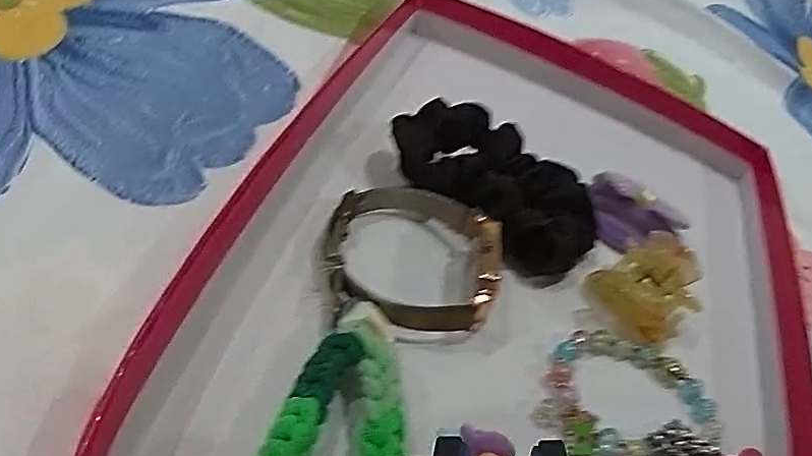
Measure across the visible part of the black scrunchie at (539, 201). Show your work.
Real span ≈ 8.6 cm
Edges: (413, 114), (585, 254)
Span in pixels = √((585 - 413)² + (254 - 114)²) = 222 px
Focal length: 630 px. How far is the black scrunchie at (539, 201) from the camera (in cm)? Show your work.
Depth = focal length · real span / span in pixels = 630 · 8.6 / 222 = 24.4 cm
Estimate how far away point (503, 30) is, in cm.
31.0
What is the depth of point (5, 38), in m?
0.180
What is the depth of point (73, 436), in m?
0.131
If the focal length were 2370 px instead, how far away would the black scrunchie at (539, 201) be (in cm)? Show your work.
Depth = focal length · real span / span in pixels = 2370 · 8.6 / 222 = 91.8 cm
